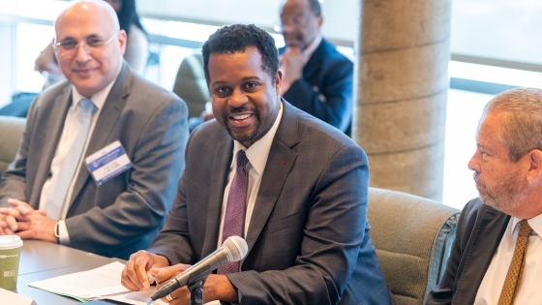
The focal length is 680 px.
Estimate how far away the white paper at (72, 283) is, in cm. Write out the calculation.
Opposite edges: (32, 286), (123, 264)
Physical span: about 31.8 cm
Apparent span = sqrt((123 - 32)^2 + (286 - 264)^2) = 94 px
Depth = focal length * physical span / apparent span = 680 * 31.8 / 94 = 230.0 cm
